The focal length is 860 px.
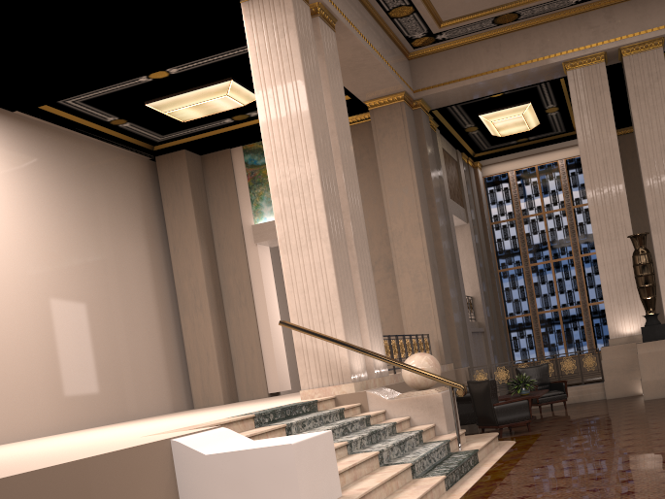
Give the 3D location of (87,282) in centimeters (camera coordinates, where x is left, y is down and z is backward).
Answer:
(441, 60, -1557)

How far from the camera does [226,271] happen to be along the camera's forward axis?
729 inches

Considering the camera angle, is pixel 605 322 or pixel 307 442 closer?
pixel 307 442

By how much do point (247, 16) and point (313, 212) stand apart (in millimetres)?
2714

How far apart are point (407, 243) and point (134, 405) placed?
6.04 meters

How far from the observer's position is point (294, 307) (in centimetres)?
1101

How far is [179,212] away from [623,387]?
31.4 ft

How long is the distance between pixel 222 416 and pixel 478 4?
32.1 feet

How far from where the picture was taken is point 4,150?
14249 millimetres

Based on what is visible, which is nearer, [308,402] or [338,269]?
[308,402]

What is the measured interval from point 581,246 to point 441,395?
1419 cm

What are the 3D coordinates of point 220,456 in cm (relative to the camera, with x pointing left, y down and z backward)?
(78, 145, -588)

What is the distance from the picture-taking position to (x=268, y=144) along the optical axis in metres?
11.3

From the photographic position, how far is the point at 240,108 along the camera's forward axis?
16.8m

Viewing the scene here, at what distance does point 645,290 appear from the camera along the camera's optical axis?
14365mm

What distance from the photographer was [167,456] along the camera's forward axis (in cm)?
593

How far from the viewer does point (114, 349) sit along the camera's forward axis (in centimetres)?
1585

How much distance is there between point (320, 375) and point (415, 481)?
3.33m

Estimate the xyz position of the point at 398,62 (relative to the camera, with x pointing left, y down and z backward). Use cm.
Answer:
(-123, -344, -1644)

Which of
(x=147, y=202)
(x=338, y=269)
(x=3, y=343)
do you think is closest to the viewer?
(x=338, y=269)

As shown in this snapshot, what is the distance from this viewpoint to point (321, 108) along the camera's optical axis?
461 inches

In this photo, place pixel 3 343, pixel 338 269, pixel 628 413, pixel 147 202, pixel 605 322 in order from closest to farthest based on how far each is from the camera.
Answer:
pixel 338 269
pixel 628 413
pixel 3 343
pixel 147 202
pixel 605 322

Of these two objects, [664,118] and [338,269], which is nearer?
[338,269]
